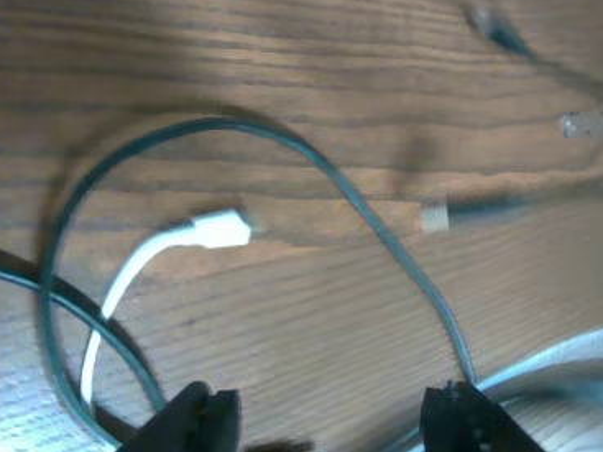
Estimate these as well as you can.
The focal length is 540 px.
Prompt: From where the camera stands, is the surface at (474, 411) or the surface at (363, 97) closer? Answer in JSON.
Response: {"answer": "surface at (474, 411)"}

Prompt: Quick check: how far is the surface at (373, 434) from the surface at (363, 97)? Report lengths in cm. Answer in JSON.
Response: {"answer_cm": 15.7}

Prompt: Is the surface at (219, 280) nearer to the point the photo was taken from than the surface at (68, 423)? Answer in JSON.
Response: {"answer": false}

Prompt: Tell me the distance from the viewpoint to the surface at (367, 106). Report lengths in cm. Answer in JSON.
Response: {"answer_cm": 24.7}

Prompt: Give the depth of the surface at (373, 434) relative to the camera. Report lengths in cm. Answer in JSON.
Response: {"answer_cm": 24.7}

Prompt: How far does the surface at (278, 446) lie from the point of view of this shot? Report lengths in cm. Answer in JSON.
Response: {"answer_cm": 21.9}

